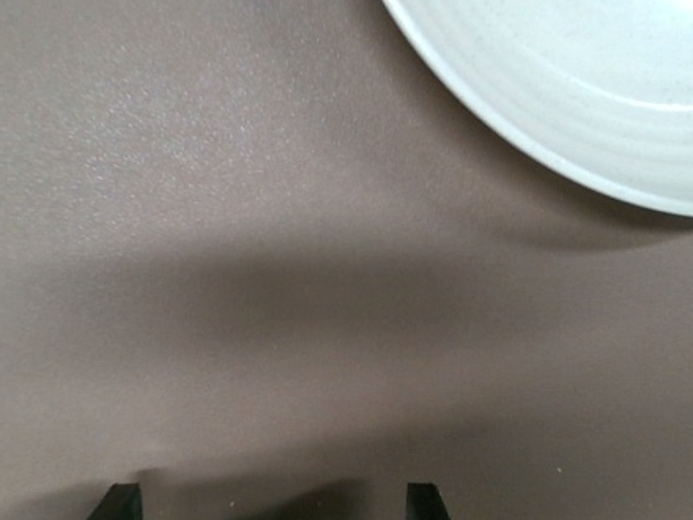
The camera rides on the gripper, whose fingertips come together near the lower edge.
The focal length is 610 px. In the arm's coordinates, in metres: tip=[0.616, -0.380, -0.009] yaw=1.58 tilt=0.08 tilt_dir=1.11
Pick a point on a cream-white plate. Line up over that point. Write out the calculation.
Cream-white plate: pixel (624, 37)
Going straight down, the gripper lands at: (273, 506)
Offset right in the image ≈ 0.094 m
Offset up in the image ≈ 0.122 m
Image right, in the arm's axes = (cos(yaw), sin(yaw)) = (cos(1.58), sin(1.58)) = (-0.009, 1.000)
Image up, in the arm's axes = (-sin(yaw), cos(yaw)) = (-1.000, -0.009)
Move = offset right × image right + offset up × image up = 0.094 × (-0.009, 1.000) + 0.122 × (-1.000, -0.009) = (-0.123, 0.093) m
Goal = tip + move = (0.616, -0.380) + (-0.123, 0.093) = (0.493, -0.287) m
Length of the move = √((-0.123)² + 0.093²) = 0.154 m
Already lined up (within 0.02 m)? 0.154 ≥ 0.02, so no
